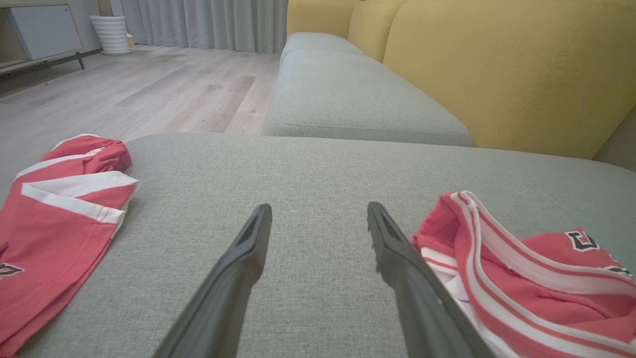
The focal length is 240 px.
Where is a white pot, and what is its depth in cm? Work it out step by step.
Position in the image: (109, 25)
Edge pixels: (98, 37), (126, 31)
Apparent size = √((126 - 98)² + (37 - 31)²) = 29 px
Physical size ≈ 28.7 cm
Depth = focal length · physical size / apparent size = 240 · 28.7 / 29 = 237.5 cm
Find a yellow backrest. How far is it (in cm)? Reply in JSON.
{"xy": [522, 62], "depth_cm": 55.2}
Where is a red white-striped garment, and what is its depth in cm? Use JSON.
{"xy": [542, 289], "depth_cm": 17.8}
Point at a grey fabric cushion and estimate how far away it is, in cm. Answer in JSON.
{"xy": [321, 313], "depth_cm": 18.0}
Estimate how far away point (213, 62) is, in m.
2.546
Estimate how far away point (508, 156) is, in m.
0.429
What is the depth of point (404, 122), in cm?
61.3
